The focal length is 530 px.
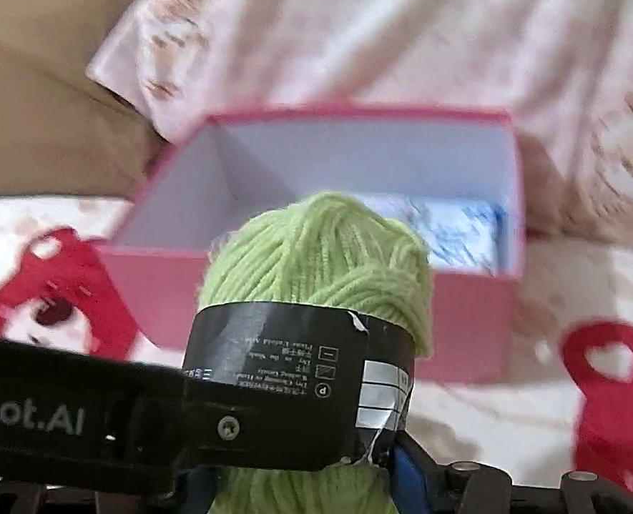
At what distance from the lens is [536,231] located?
461 millimetres

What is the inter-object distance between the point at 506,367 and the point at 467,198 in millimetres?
181

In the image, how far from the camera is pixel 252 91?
1.711 feet

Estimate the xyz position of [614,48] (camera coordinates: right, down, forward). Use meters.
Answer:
(0.251, -0.185, 0.382)

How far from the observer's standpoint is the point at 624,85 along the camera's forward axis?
386mm

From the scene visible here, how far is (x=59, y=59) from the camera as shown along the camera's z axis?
601 mm

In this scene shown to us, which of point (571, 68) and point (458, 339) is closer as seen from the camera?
point (458, 339)

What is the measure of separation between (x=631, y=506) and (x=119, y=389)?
8.3cm

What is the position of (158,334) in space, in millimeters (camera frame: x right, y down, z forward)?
(-126, 60, 411)

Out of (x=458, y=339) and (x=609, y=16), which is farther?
(x=609, y=16)

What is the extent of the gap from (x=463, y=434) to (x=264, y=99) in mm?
368

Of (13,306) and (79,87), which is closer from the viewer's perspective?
(13,306)

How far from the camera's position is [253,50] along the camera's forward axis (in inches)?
19.83

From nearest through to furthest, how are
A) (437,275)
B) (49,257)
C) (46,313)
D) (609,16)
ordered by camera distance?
(437,275), (609,16), (46,313), (49,257)

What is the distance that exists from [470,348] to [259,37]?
1.171 ft

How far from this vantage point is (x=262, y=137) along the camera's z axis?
1.644 feet

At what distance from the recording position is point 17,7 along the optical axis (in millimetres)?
673

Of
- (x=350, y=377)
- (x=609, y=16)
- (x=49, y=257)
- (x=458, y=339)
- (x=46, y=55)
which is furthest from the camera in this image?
(x=46, y=55)

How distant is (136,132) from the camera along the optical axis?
0.569m

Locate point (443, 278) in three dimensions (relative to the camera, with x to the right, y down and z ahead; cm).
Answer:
(7.1, 1.1, 29.6)

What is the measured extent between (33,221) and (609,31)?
0.658 metres

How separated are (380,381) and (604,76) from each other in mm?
396

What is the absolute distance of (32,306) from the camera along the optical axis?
48.3cm
